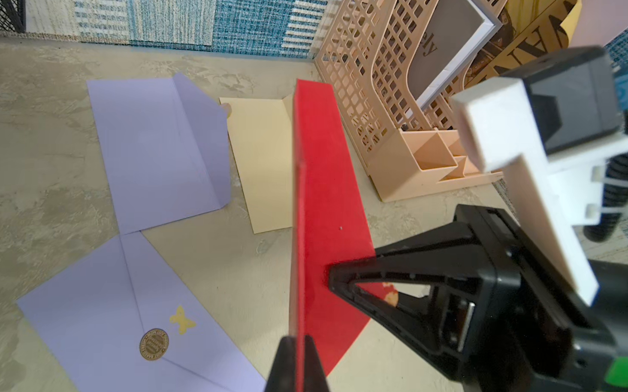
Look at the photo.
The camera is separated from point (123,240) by 29.4 cm.
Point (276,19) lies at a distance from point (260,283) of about 42.2 cm.
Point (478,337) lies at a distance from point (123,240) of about 31.8 cm.
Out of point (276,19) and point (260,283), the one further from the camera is point (276,19).
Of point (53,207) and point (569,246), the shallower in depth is point (569,246).
